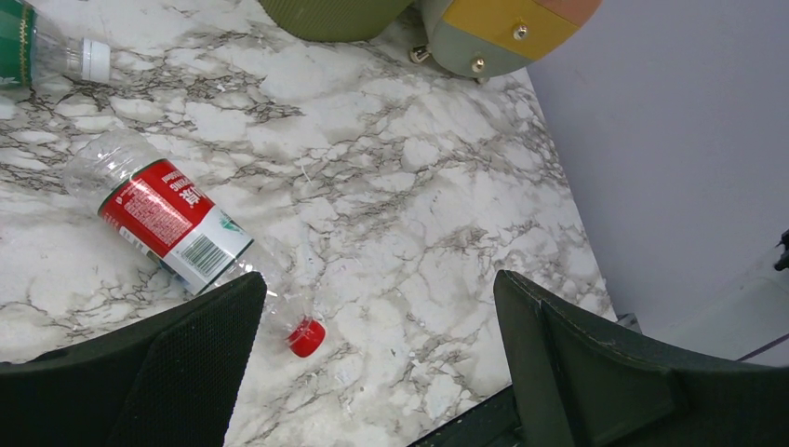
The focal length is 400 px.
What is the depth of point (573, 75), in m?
0.804
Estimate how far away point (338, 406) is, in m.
0.383
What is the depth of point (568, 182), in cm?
80.3
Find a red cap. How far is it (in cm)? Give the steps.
Location: (308, 335)
Endpoints: (293, 352), (320, 324)
Size in the image = sqrt((320 - 293)**2 + (352 - 324)**2) = 39 px
Physical size ~ 3.2 cm
Distance from the camera = focal length * physical size / size in the image = 400 * 3.2 / 39 = 32.8 cm
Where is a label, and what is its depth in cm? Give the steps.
Location: (157, 209)
Endpoints: (127, 181), (223, 270)
Size in the image = sqrt((223 - 127)**2 + (270 - 181)**2) = 131 px
Physical size ~ 8.9 cm
Distance from the camera = focal length * physical size / size in the image = 400 * 8.9 / 131 = 27.2 cm
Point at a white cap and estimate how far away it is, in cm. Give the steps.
Location: (94, 48)
Endpoints: (95, 81), (97, 41)
Size in the image = sqrt((97 - 95)**2 + (81 - 41)**2) = 40 px
Physical size ~ 3.0 cm
Distance from the camera = focal length * physical size / size in the image = 400 * 3.0 / 40 = 30.0 cm
